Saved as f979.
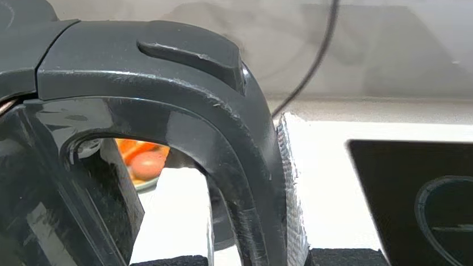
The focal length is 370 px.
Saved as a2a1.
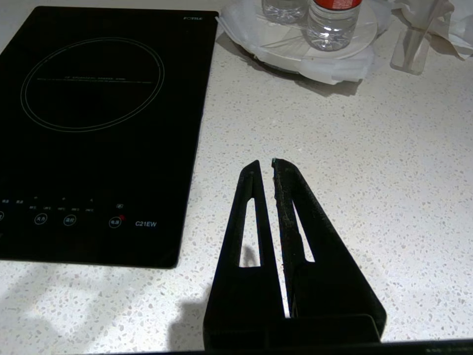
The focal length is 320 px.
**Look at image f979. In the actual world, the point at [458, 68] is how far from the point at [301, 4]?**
About 295 mm

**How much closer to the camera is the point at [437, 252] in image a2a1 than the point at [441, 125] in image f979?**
376 mm

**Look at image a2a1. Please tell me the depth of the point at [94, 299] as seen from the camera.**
About 295 mm

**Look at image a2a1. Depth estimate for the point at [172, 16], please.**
About 525 mm

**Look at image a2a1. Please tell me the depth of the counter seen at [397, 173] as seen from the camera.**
About 364 mm

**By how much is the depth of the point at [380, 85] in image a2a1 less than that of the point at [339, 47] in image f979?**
163 mm

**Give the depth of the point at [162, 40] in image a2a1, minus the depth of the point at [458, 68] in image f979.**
-147 mm

